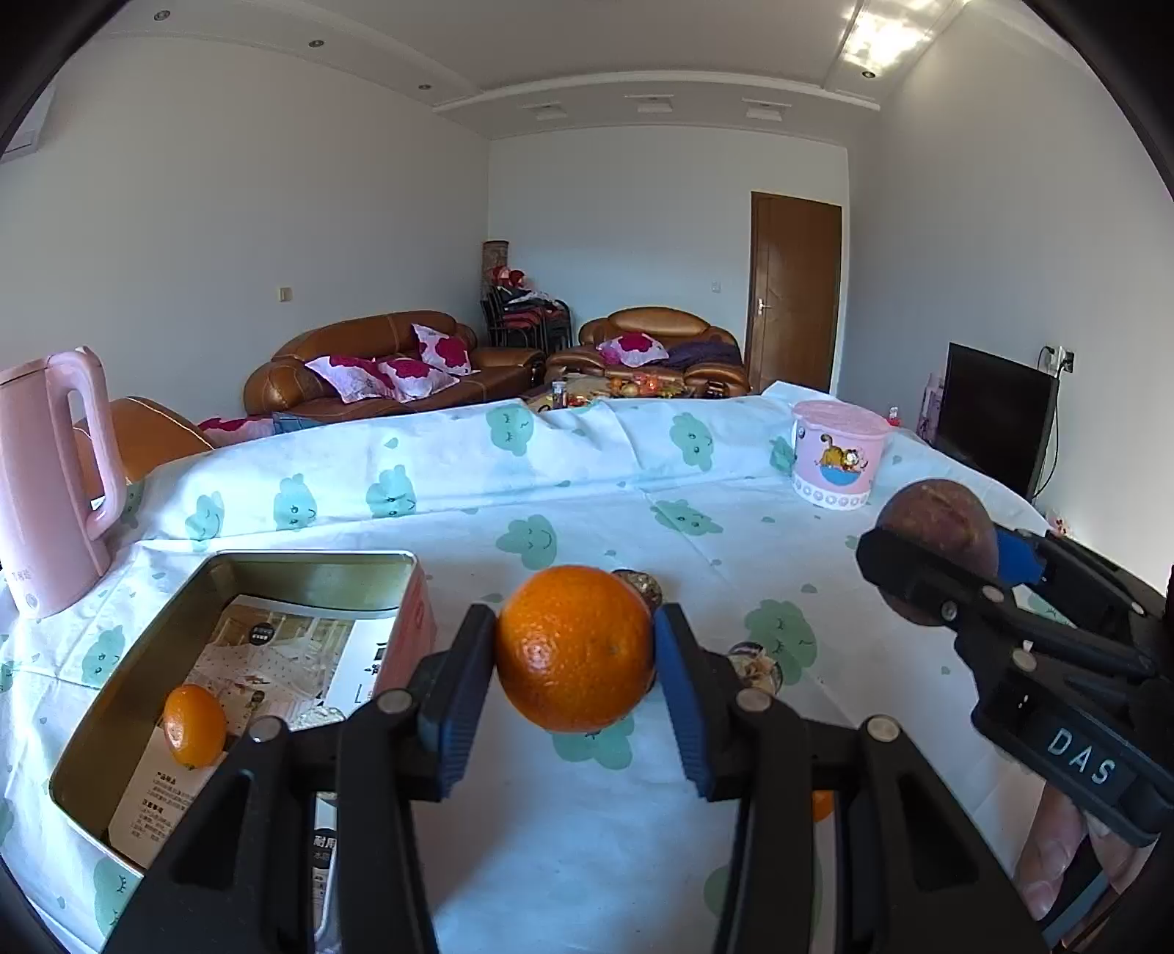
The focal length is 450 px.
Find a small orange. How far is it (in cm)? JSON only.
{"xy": [572, 630], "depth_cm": 10.6}
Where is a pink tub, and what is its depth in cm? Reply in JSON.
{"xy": [837, 442], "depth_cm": 34.7}
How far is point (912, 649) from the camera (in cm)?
20.7
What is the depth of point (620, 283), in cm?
385.2
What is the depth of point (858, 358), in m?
3.20
